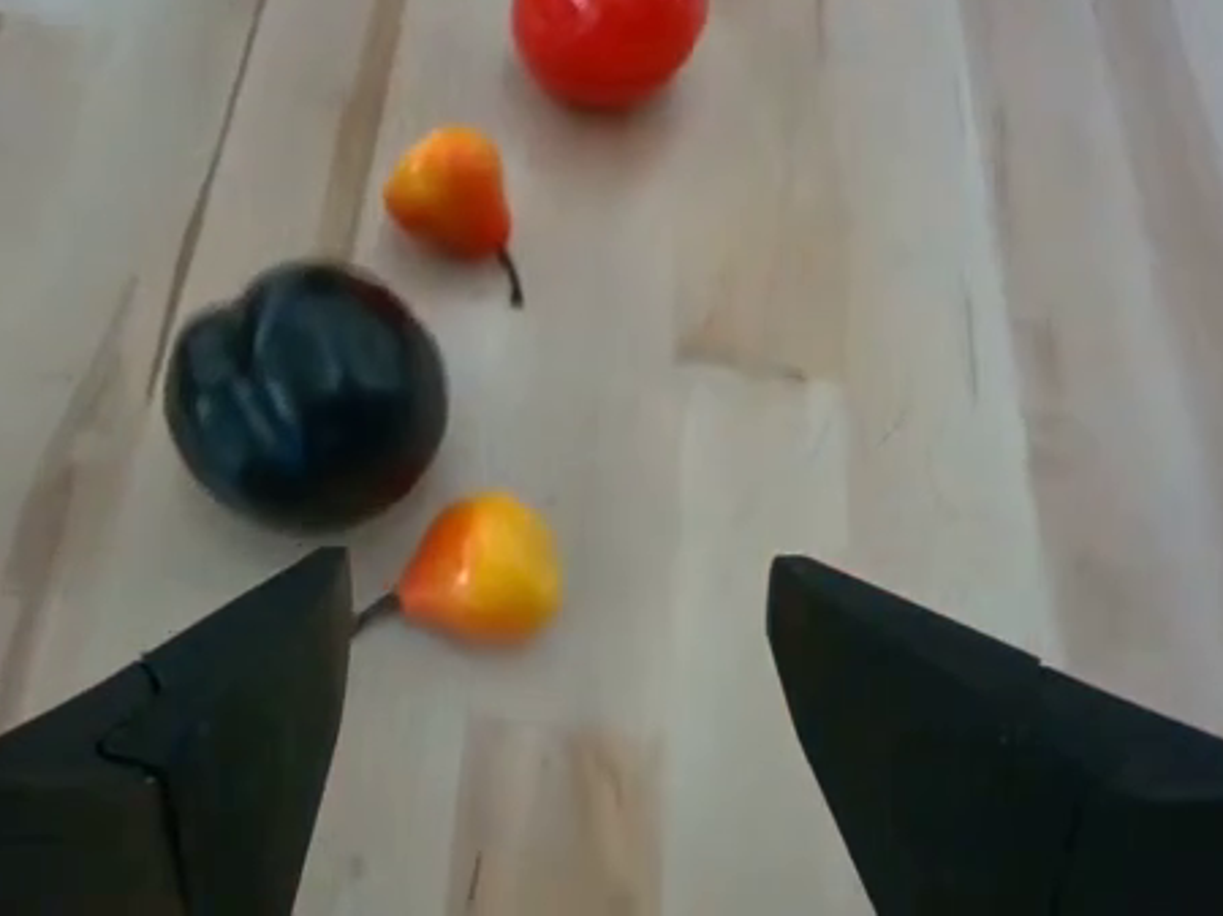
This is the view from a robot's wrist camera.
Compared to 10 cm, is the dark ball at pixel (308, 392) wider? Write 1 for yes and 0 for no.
0
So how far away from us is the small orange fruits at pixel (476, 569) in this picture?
18 cm
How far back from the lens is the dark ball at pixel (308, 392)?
17 cm
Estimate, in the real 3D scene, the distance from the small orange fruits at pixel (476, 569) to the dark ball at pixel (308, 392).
5 cm
